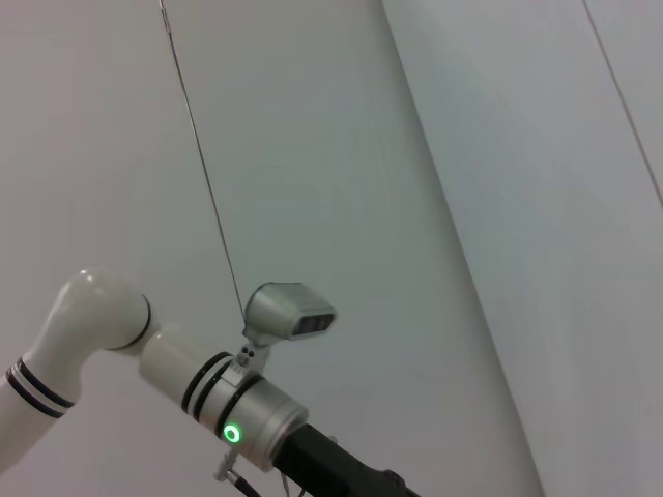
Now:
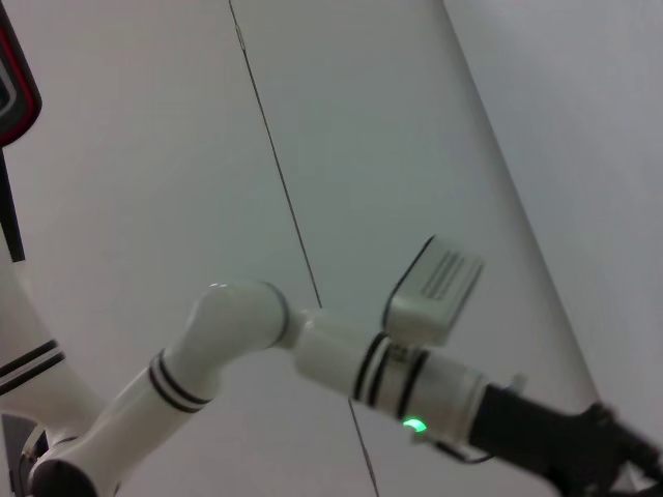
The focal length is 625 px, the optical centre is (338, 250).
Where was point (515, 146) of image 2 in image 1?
[444, 153]
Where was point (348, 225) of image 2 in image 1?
[274, 225]
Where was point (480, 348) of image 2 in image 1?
[402, 354]
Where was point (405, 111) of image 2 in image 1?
[338, 110]
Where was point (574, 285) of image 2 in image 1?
[495, 295]
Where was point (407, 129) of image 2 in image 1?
[339, 129]
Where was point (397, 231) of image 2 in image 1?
[324, 233]
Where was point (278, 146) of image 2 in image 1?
[203, 139]
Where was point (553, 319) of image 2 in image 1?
[475, 327]
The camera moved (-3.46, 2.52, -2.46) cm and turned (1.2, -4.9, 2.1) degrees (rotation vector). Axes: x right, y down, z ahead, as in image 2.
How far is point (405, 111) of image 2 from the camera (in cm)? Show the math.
In image 1: (338, 110)
Lens distortion: small
With the camera's turn undone = (338, 110) rotated by (-1.2, 4.9, -2.1) degrees = (387, 122)
Disparity in x = 387 - 405 = -18 px
Pixels from centre = 387 - 338 = 49 px
Depth = (focal length * move right - pixels from centre * move ahead) / disparity = (625 * (-3.46) - 49 * (-2.46)) / (-18) = (-2162.5 - (-120.54)) / (-18) = -2041.96 / (-18) = 113.4 cm
